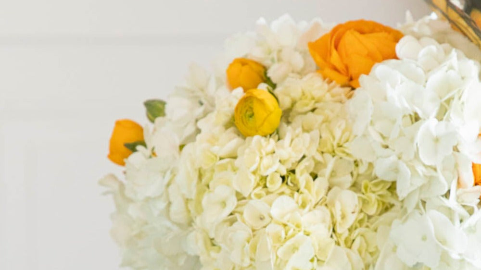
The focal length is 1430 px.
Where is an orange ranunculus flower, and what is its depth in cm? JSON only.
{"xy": [353, 50], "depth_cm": 84.6}
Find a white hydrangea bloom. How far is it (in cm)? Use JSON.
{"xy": [157, 223], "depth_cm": 87.5}
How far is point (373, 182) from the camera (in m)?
0.816
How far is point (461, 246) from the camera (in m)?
0.789
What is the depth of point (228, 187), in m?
0.816
